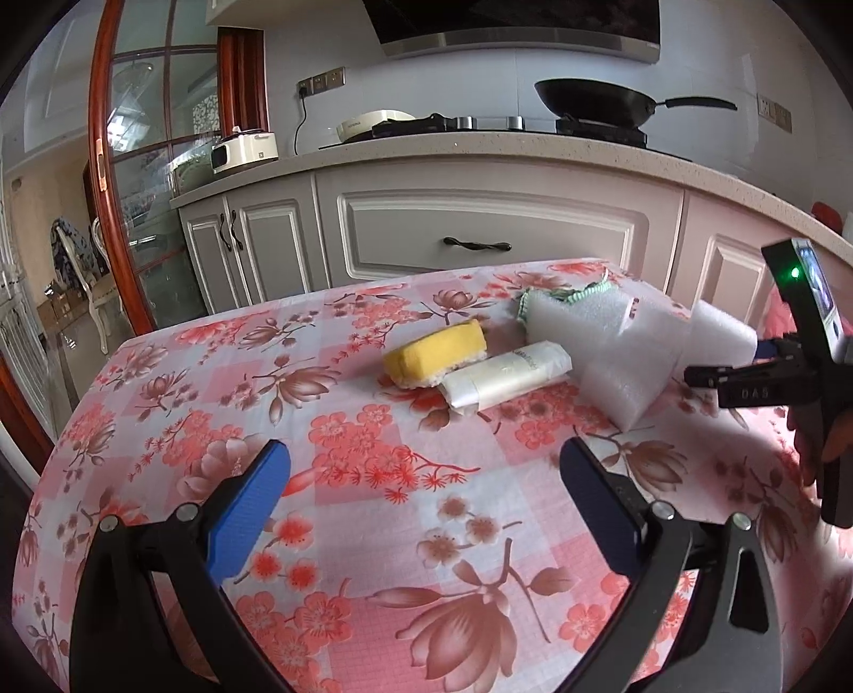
**Find the true width of the white folded packet located at (507,381). (Unit: centimetres) Digits only.**
3.1

**What gripper opening do I need for the yellow sponge located at (435,352)? (Unit: centimetres) Digits only.**
2.8

**How far is the small white appliance located at (243,152) from where the picture was taken? (Unit: centimetres) Digits only.**
93.5

**What is the real-world size of the yellow sponge located at (435,352) at its longest? (Unit: centimetres) Digits only.**
7.2

**As seen in the photo, which lies farther from the camera: the white folded packet located at (507,381) or the black pan located at (597,104)?**
black pan

**nearer the camera? the yellow sponge located at (435,352) or the table located at (224,373)**
yellow sponge

